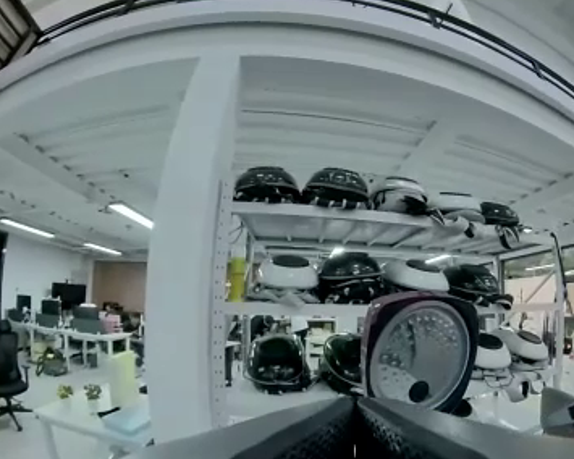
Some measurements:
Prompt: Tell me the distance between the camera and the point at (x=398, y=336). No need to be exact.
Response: About 0.37 m

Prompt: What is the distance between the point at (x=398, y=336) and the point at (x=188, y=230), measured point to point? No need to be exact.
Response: About 0.83 m

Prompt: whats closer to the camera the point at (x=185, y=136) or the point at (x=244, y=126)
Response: The point at (x=185, y=136)

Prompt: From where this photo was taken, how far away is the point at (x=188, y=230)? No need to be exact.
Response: About 0.94 m

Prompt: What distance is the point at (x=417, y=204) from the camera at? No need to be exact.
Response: About 1.02 m

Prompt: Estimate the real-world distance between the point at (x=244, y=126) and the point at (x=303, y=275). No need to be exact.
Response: About 1.63 m

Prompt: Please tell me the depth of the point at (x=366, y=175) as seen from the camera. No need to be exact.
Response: About 2.77 m

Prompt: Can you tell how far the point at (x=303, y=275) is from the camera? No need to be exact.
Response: About 1.06 m

